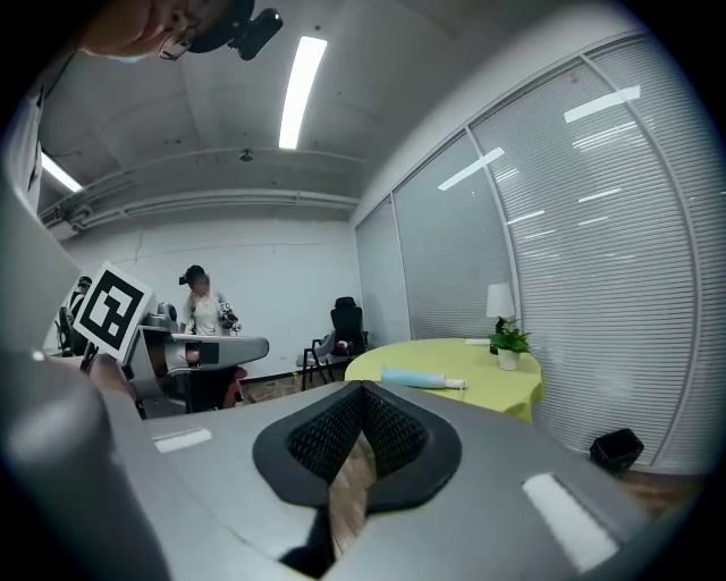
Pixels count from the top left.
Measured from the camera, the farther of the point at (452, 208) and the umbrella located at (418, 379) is the point at (452, 208).
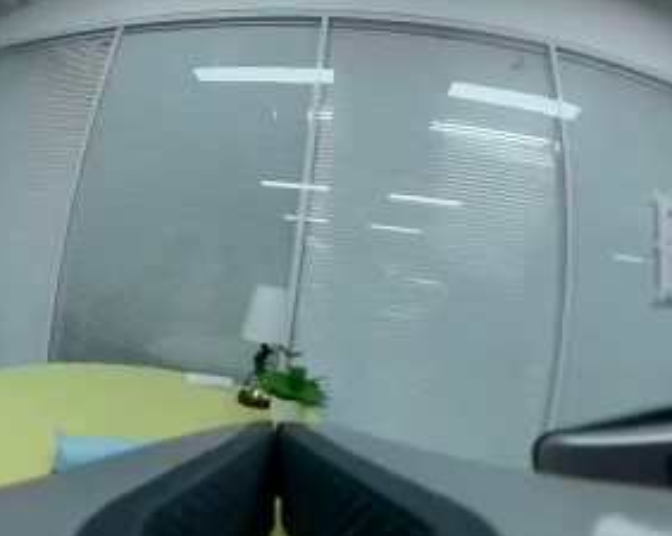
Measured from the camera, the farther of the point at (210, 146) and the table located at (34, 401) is the point at (210, 146).
